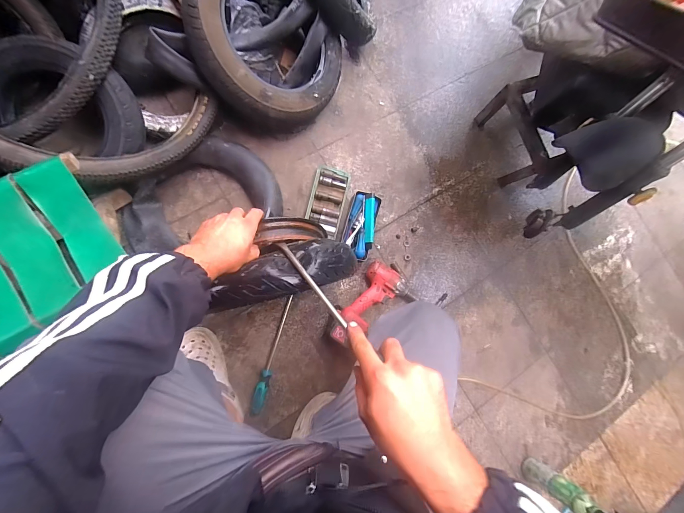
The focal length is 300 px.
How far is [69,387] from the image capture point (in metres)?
0.227

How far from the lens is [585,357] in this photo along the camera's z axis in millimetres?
959

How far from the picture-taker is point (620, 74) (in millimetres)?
618

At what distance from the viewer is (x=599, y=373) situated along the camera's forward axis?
0.968 metres

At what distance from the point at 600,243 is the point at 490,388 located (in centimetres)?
61.6

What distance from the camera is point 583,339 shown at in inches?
37.79

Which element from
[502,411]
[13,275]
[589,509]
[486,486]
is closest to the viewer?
[486,486]

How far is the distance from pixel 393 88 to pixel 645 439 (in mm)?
1411

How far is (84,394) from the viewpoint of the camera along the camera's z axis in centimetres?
23.0

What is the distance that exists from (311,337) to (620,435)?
1048 mm

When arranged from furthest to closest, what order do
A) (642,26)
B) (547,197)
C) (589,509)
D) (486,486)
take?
(547,197)
(589,509)
(642,26)
(486,486)

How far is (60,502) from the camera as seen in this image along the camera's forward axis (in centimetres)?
19.8

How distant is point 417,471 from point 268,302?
24.08 inches

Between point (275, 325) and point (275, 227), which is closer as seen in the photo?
point (275, 227)

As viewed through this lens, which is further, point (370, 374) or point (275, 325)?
point (275, 325)

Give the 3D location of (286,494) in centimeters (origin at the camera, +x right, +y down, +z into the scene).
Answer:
(-6.7, 28.7, 36.2)

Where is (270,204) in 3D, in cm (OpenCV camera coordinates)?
(-18.7, -13.7, 78.3)

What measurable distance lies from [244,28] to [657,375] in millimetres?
1665

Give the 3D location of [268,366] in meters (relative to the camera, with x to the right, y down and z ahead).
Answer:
(-0.194, 0.292, 0.795)

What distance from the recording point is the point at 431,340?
1.897 ft

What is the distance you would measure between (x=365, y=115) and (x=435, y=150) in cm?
24.7

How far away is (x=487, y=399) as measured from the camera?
896 millimetres
